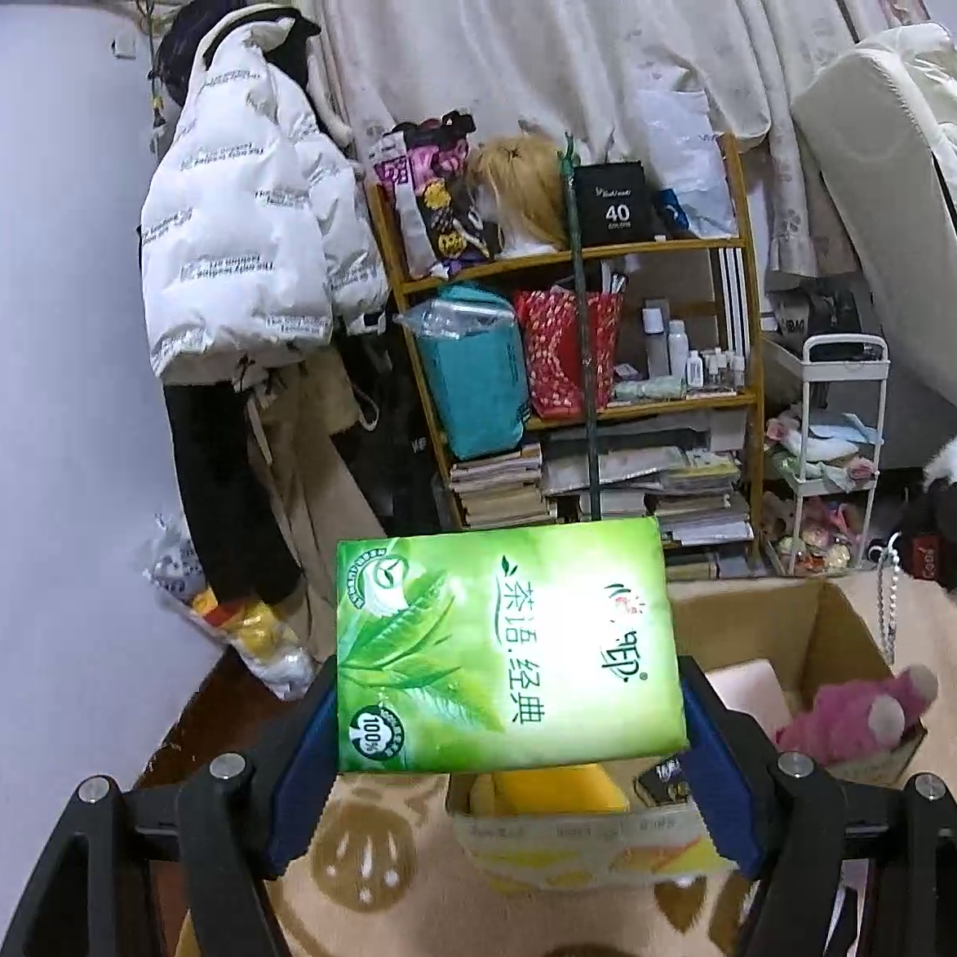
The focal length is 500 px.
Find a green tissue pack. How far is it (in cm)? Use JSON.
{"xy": [507, 649], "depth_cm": 9.5}
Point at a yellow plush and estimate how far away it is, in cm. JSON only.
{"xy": [551, 788], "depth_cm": 24.9}
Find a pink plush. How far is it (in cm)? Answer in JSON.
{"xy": [857, 719], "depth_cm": 17.1}
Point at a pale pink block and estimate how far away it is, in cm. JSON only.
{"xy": [751, 690], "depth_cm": 29.3}
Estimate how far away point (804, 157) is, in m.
0.752
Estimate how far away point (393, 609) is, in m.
0.101
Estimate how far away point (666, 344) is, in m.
0.994
